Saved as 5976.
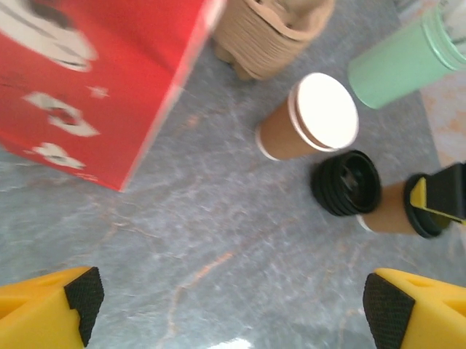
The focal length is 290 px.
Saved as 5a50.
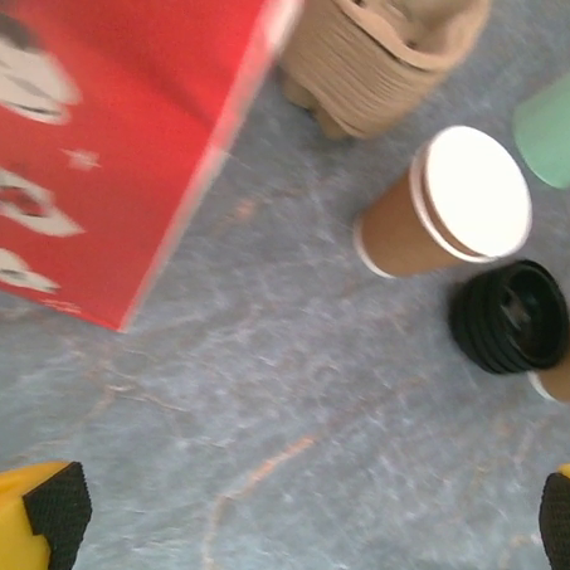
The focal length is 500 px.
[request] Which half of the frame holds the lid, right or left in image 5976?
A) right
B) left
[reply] A) right
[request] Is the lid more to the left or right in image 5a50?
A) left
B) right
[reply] B) right
